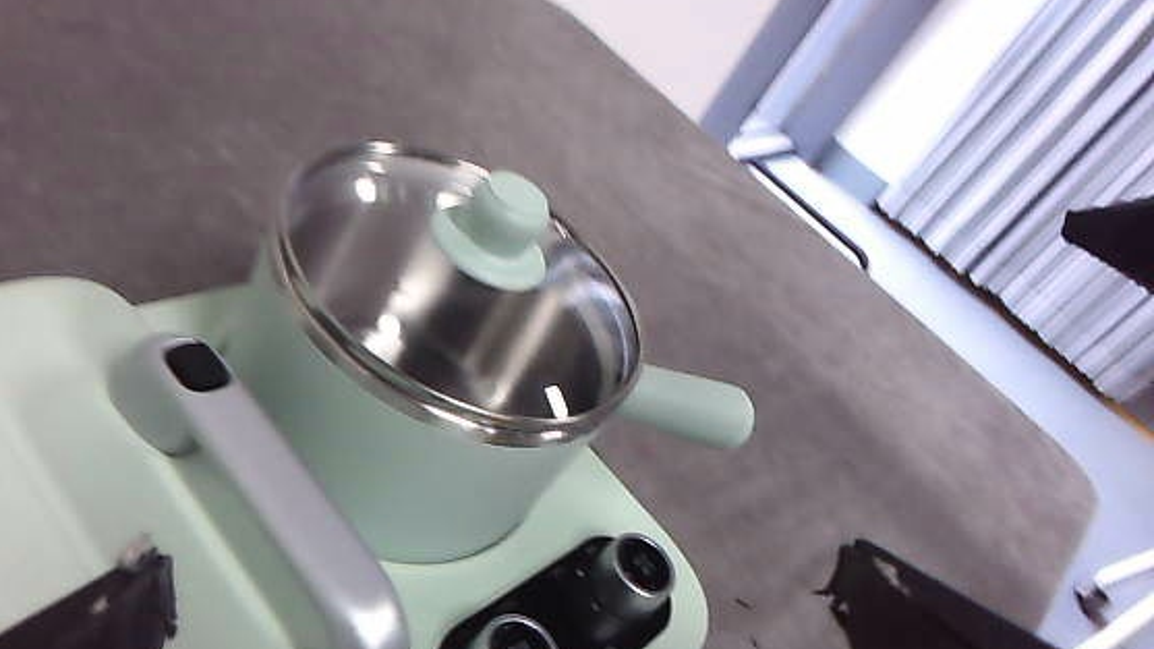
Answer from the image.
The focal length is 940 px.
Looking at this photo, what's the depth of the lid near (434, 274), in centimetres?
35.5 centimetres or so.

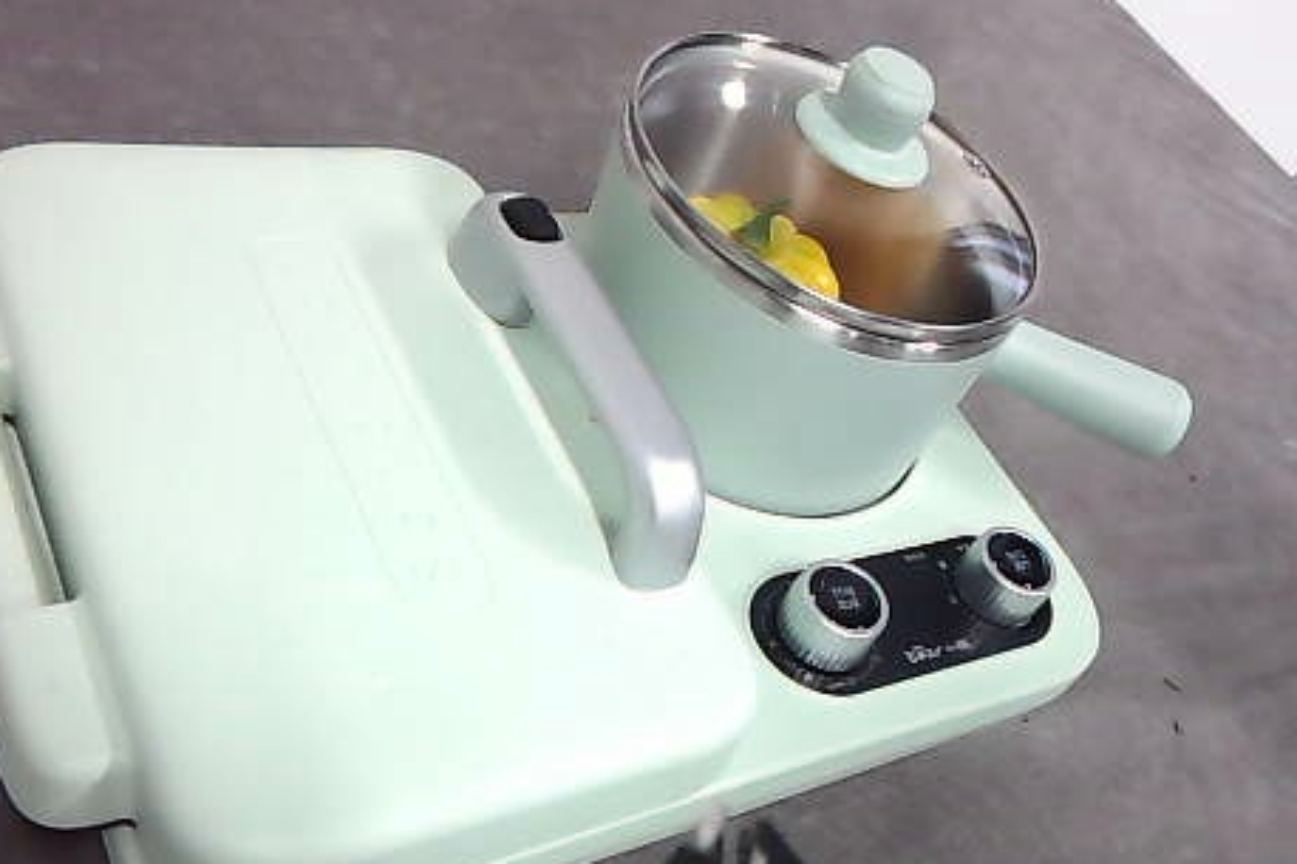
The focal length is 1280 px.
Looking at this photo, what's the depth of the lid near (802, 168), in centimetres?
43.1 centimetres or so.

